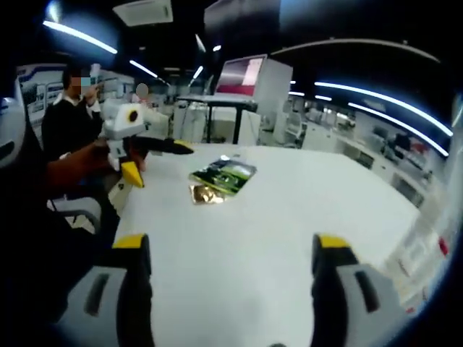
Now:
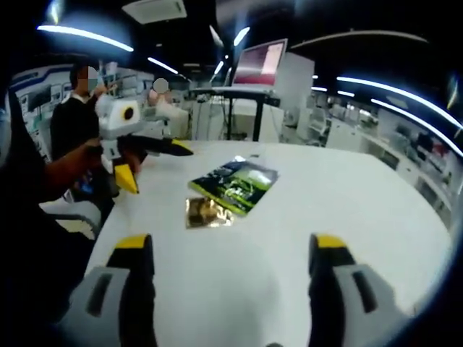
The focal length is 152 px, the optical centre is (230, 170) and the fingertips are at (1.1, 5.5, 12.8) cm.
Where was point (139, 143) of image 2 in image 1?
[142, 143]
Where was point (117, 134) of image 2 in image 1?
[123, 135]
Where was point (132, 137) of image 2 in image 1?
[137, 138]
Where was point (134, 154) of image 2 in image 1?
[138, 153]
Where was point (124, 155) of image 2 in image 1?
[129, 153]
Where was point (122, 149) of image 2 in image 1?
[128, 148]
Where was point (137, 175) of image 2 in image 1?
[142, 171]
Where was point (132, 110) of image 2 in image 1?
[136, 113]
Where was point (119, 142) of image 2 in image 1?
[124, 142]
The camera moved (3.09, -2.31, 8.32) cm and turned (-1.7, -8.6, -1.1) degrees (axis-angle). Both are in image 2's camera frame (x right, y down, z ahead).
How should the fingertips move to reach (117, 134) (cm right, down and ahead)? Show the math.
Same point in image 1: (123, 135)
Lens distortion: too large to triangulate
Depth ≈ 20.5 cm
Right of the camera ≈ -19.7 cm
Down from the camera ≈ -6.3 cm
From the fingertips = (right, down, depth) - fingertips = (-19.7, -6.3, 20.5) - (1.1, 5.5, 12.8) = (-20.8, -11.8, 7.7) cm
If I closed now, would that point be between the fingertips? no
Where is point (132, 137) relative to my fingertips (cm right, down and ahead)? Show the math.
Same point in image 1: (137, 138)
Lens distortion: too large to triangulate
Depth ≈ 23.2 cm
Right of the camera ≈ -18.0 cm
Down from the camera ≈ -6.1 cm
From the fingertips = (right, down, depth) - fingertips = (-18.0, -6.1, 23.2) - (1.1, 5.5, 12.8) = (-19.1, -11.6, 10.4) cm
If I closed now, would that point be between the fingertips? no
